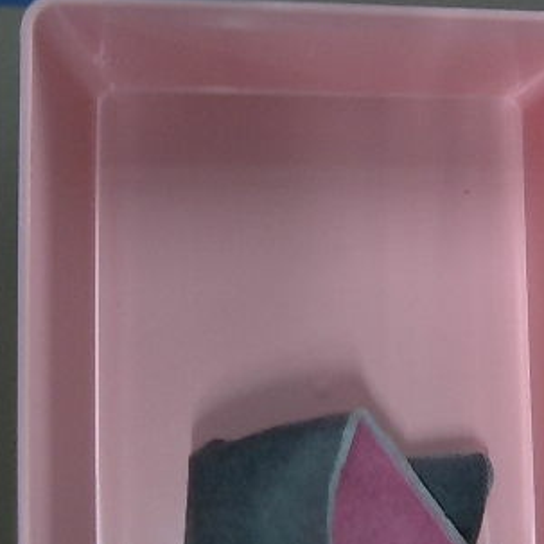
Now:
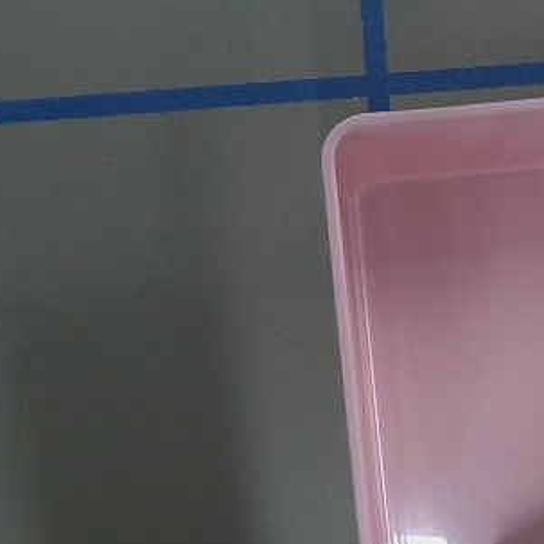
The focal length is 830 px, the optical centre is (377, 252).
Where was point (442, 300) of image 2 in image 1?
[168, 201]
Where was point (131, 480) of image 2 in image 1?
out of view
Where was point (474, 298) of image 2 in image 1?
[198, 202]
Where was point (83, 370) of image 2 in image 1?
out of view
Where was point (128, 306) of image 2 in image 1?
out of view
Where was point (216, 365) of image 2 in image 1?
out of view
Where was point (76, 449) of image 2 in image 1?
out of view
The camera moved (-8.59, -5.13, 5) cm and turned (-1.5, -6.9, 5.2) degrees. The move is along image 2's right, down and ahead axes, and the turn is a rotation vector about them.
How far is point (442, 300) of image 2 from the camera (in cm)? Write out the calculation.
In image 1: (168, 201)
Lens distortion: small
Without the rotation = (168, 201) rotated by (1.5, 6.9, -5.2) degrees = (267, 195)
Shift in x = 267 - 442 = -175 px
Pixels from centre = 267 - 377 = -110 px
Depth = (focal length · move right - pixels from centre · move ahead) / shift = (830 · (-8.59) - (-110) · 5) / (-175) = (-7129.7 - (-550)) / (-175) = -6579.7 / (-175) = 37.6 cm
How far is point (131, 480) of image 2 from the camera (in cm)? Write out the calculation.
In image 1: out of view, so can't triangulate
Estimated depth ≈ 37.1 cm
